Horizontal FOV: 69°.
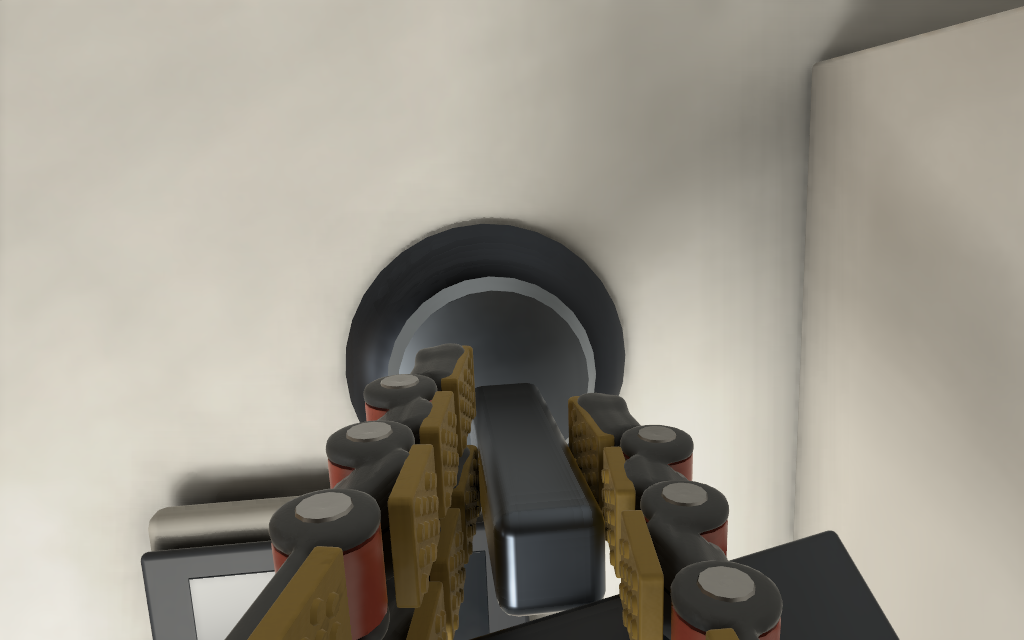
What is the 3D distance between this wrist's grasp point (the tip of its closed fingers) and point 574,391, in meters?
0.10

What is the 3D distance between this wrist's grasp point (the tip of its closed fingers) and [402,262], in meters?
0.13

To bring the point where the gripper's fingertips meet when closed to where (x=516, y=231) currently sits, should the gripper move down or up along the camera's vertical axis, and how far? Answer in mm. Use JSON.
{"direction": "up", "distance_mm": 65}

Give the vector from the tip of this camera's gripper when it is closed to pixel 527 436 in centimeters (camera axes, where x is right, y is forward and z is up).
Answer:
(0.0, 1.6, 0.3)

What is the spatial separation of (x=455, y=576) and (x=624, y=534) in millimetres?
38

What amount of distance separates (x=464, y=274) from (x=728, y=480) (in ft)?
0.48

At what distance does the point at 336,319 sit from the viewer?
0.935ft

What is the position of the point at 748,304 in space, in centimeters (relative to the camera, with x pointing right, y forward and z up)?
(9.6, 30.3, 0.6)

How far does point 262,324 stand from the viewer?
0.925ft

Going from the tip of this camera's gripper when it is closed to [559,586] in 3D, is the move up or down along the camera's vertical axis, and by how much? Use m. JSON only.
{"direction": "down", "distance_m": 0.019}

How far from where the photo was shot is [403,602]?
0.359 feet

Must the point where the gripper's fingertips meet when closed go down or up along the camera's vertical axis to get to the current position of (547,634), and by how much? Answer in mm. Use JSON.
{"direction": "down", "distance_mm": 27}

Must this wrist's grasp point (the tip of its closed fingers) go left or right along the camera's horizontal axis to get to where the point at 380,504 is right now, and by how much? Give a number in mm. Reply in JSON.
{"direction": "left", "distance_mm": 24}

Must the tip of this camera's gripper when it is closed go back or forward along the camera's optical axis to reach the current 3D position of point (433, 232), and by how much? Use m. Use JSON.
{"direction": "forward", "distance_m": 0.117}

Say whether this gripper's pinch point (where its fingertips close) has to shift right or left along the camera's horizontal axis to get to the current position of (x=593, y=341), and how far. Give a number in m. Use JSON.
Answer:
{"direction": "right", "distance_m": 0.027}

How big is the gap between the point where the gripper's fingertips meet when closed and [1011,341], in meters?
0.13

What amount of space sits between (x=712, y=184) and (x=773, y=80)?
45 mm

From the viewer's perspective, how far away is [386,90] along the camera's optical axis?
0.887 ft

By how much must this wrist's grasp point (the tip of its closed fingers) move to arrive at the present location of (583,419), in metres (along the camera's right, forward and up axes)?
(0.012, 0.002, 0.009)

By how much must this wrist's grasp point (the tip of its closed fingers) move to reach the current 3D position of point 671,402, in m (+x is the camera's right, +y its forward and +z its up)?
(0.062, 0.141, -0.002)
